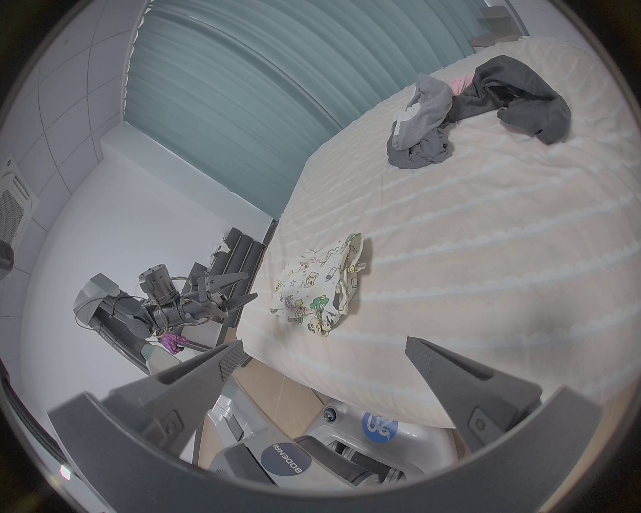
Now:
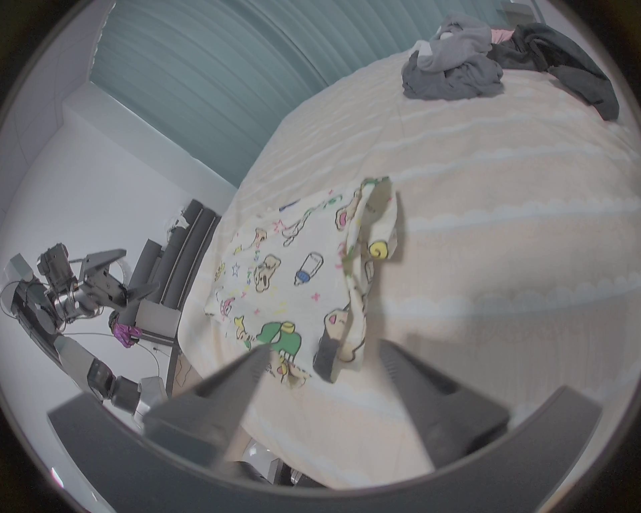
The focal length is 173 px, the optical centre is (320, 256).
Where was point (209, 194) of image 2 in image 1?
[246, 222]
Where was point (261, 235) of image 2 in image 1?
[304, 265]
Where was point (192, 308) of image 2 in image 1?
[253, 313]
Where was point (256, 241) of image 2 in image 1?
[302, 268]
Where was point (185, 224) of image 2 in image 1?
[227, 249]
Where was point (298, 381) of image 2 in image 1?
[325, 332]
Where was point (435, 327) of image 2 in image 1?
[378, 303]
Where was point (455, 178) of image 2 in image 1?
[397, 235]
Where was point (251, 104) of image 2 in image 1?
[277, 145]
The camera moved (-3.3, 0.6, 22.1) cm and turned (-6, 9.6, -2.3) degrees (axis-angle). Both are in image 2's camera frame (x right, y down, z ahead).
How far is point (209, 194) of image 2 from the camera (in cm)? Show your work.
In image 1: (246, 222)
Lens distortion: too large to triangulate
Depth by eye: about 183.1 cm
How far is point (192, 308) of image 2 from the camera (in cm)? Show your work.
In image 1: (253, 313)
Lens distortion: too large to triangulate
Depth by eye: about 43.4 cm
